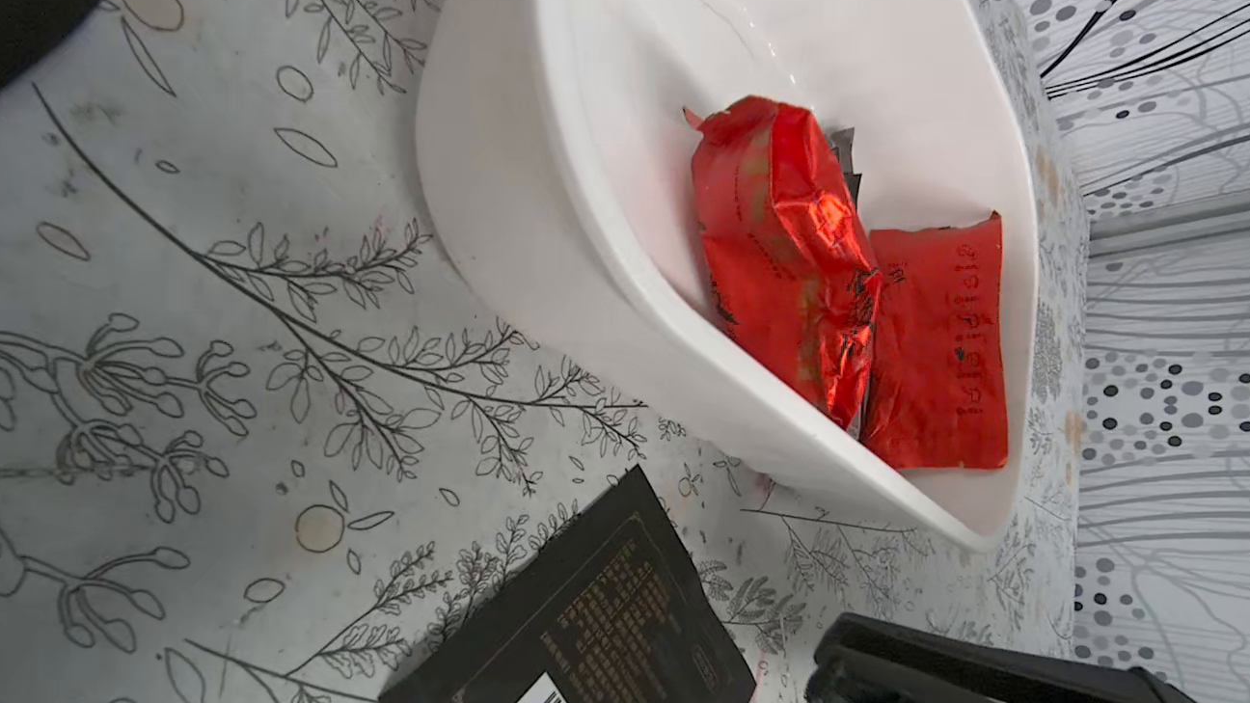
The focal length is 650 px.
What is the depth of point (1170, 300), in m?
0.676
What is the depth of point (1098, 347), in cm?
70.7
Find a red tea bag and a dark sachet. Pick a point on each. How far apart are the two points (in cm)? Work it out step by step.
Red tea bag: pixel (935, 403), depth ≈ 26.5 cm
Dark sachet: pixel (587, 688), depth ≈ 16.4 cm
Difference in the image plane ≈ 14.8 cm
Depth difference = 26.5 - 16.4 = 10.1 cm
Distance = √(difference in the image plane² + depth difference²) = √(14.8² + 10.1²) = 17.9 cm
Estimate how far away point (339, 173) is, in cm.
13.2
